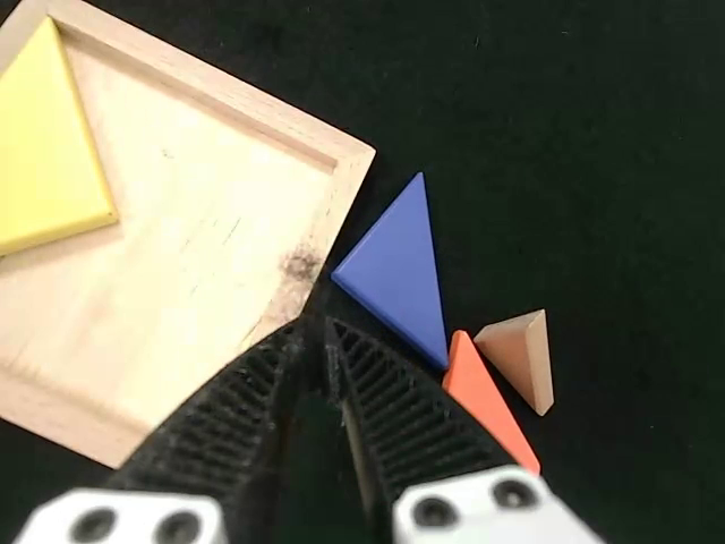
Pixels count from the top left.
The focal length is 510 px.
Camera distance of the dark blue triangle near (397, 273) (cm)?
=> 16.5 cm
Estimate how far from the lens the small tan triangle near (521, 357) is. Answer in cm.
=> 15.4 cm
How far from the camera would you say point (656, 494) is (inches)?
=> 7.0 in
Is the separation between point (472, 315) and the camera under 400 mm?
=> yep
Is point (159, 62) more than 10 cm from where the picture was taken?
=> yep
